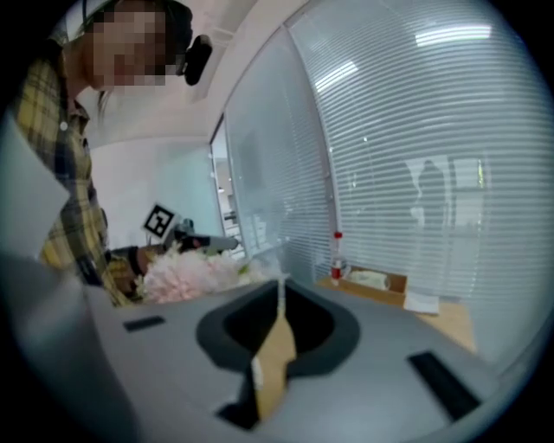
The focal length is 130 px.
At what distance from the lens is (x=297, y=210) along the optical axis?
0.715 metres

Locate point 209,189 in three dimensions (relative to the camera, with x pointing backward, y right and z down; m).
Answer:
(-2.045, -1.167, -0.516)

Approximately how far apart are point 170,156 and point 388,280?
2.812 m

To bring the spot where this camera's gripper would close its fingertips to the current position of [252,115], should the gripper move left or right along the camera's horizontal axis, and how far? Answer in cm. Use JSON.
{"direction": "left", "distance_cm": 19.6}

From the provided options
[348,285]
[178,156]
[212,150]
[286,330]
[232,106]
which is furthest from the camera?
[212,150]

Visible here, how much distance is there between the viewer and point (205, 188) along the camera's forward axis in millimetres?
2003

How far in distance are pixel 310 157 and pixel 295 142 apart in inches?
5.31

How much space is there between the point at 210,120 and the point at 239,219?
1809mm

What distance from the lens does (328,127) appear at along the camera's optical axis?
468mm

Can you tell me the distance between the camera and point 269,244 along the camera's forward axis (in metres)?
1.011

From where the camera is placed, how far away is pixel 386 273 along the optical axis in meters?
0.373

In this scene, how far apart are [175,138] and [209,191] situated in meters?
1.140

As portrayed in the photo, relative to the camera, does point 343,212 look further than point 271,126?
No

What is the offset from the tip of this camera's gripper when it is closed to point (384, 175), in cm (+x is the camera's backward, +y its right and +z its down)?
(-24.8, 36.5, -20.1)

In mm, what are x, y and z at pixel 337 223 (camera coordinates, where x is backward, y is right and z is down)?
(-522, 249, 19)

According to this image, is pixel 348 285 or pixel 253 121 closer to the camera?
pixel 348 285

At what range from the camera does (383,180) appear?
360 mm

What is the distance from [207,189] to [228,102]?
4.487 feet

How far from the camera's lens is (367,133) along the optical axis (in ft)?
1.180

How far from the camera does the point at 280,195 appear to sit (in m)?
0.800

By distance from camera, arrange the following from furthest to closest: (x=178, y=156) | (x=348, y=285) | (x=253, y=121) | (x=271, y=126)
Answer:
(x=178, y=156) → (x=253, y=121) → (x=271, y=126) → (x=348, y=285)

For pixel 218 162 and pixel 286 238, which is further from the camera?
pixel 218 162

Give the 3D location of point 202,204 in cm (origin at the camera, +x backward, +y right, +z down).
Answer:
(-198.8, -125.5, -24.4)

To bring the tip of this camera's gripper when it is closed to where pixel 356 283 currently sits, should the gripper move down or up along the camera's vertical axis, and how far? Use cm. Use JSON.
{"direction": "down", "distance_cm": 16.2}

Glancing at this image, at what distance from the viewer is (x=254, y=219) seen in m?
1.118

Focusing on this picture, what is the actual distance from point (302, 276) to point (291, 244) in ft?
0.711

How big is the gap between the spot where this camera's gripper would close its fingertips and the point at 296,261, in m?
0.737
